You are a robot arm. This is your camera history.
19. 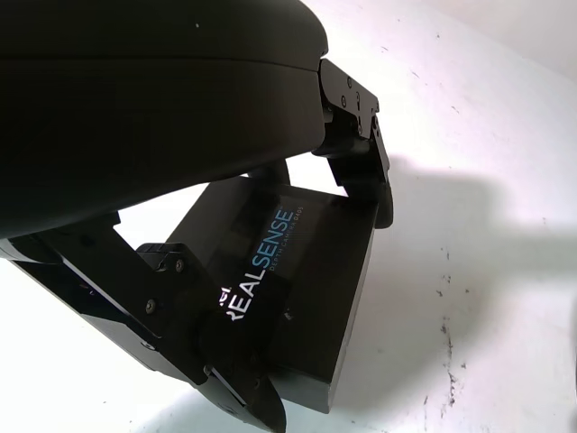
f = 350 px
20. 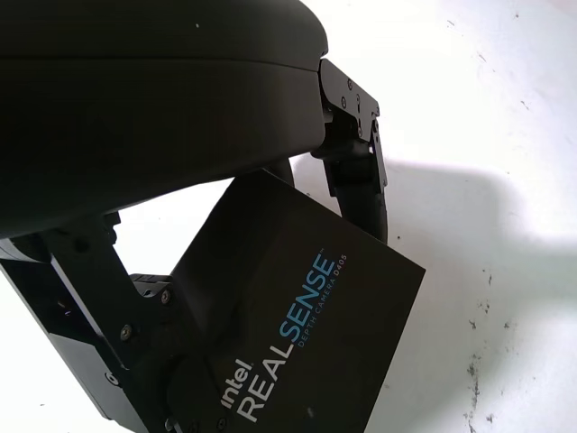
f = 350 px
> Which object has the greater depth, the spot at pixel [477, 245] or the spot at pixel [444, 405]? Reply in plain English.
The spot at pixel [477, 245] is the farther one.
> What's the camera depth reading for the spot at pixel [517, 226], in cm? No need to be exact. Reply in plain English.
Close to 29 centimeters.
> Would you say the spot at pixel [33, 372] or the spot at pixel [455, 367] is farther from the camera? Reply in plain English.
The spot at pixel [455, 367] is deeper.
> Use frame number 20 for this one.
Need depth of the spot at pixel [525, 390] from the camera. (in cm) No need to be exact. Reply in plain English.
Looks like 25 centimeters.
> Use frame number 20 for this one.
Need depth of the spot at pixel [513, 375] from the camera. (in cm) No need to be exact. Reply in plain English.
26 centimeters, roughly.
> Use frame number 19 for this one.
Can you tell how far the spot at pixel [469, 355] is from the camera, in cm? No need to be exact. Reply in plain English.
Depth: 30 centimeters.
